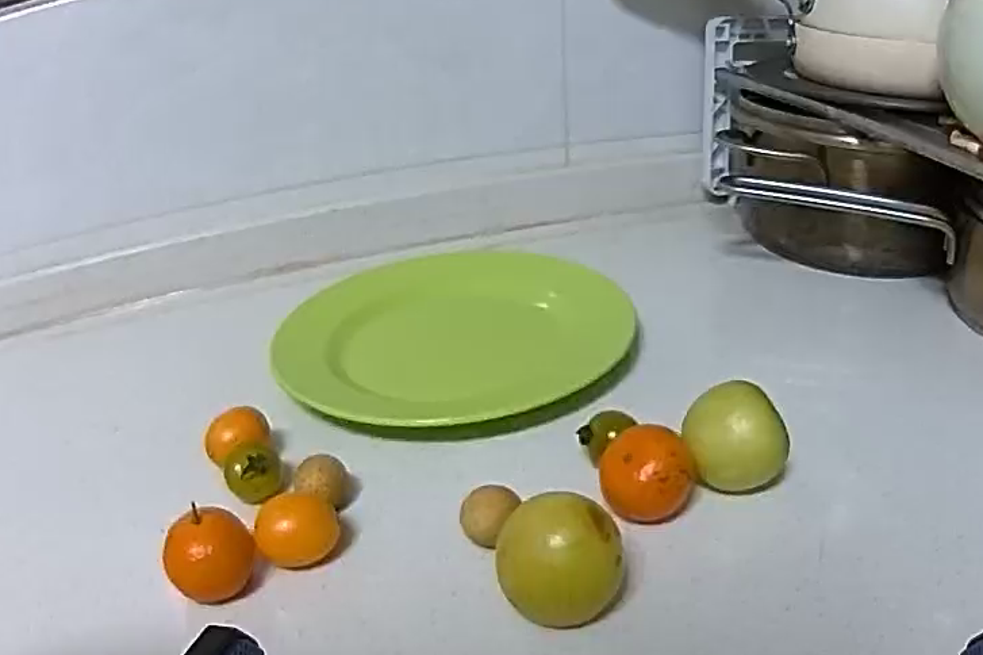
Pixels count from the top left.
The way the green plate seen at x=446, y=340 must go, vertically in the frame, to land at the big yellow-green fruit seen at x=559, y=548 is down.
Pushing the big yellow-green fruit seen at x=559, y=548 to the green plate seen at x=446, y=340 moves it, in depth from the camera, farther
